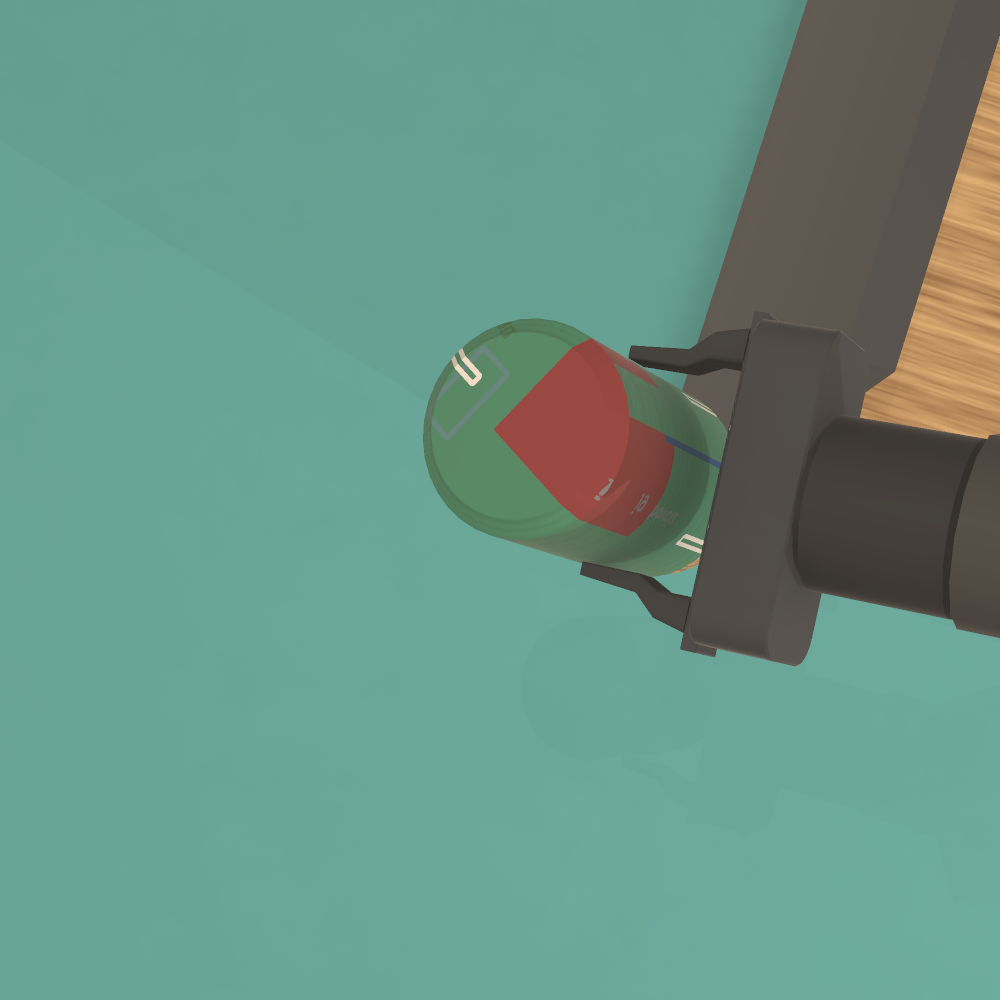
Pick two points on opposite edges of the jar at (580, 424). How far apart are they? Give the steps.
Actual size ~ 7.1 cm
Edges: (542, 550), (604, 346)
Size in pixels = sqrt((604 - 542)**2 + (550 - 346)**2) = 213 px
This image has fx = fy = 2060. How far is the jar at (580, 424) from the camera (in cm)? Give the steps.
Depth = focal length * actual size / size in pixels = 2060 * 7.1 / 213 = 68.7 cm
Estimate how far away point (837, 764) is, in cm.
167.0
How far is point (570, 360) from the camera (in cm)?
67.2
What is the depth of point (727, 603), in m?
0.686
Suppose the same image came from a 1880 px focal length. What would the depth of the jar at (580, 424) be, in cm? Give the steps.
Depth = focal length * actual size / size in pixels = 1880 * 7.1 / 213 = 62.7 cm
